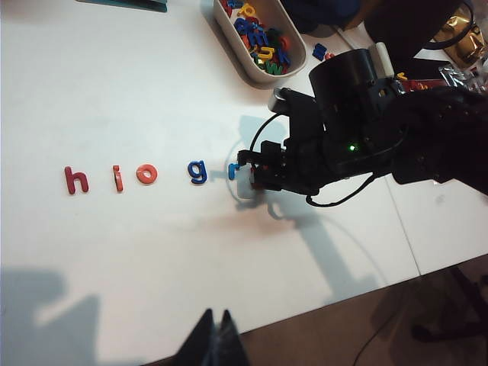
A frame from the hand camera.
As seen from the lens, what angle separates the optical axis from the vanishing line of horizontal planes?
58°
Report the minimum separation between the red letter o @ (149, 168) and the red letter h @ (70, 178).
2.2 in
